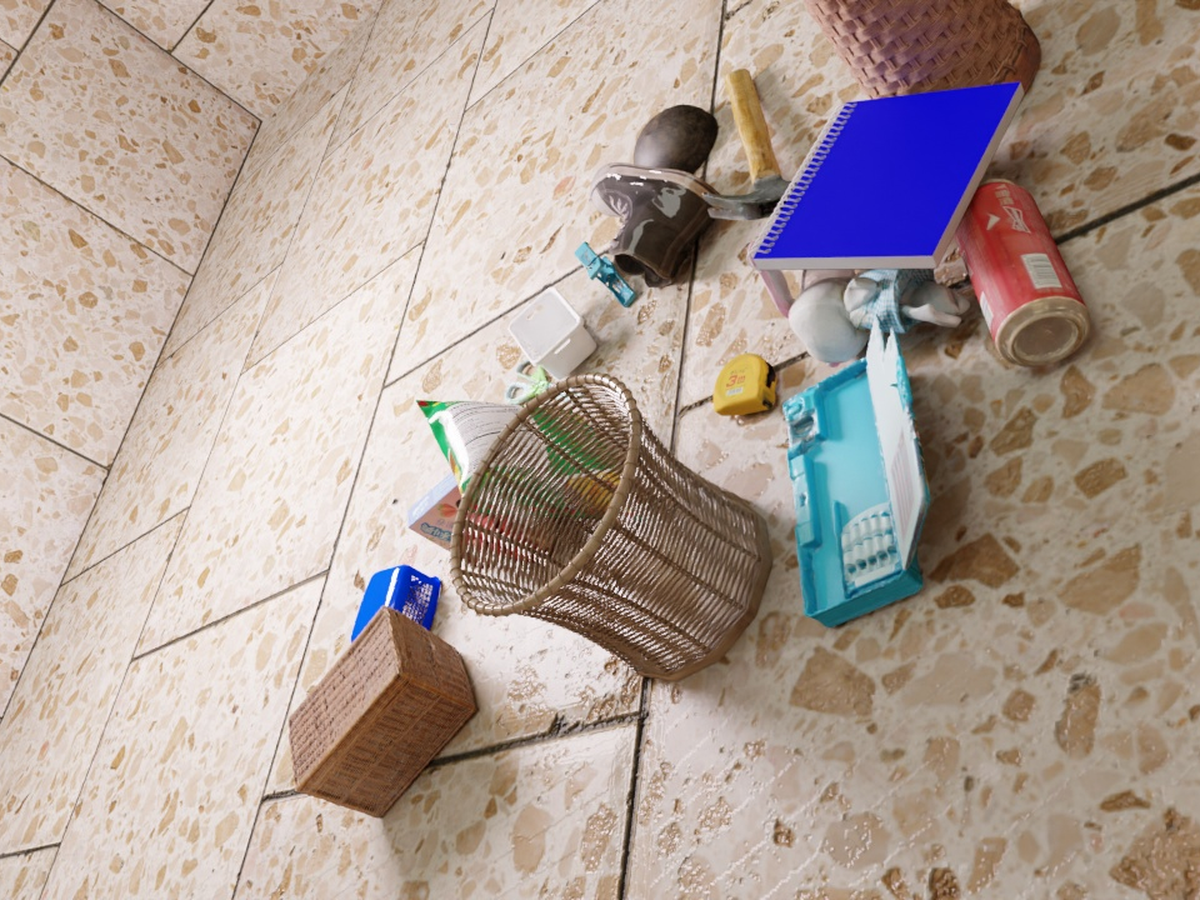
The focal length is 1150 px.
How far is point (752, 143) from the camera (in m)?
1.28
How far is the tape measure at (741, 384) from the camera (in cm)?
111.1
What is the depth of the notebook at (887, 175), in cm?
98.2
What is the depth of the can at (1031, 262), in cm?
89.6
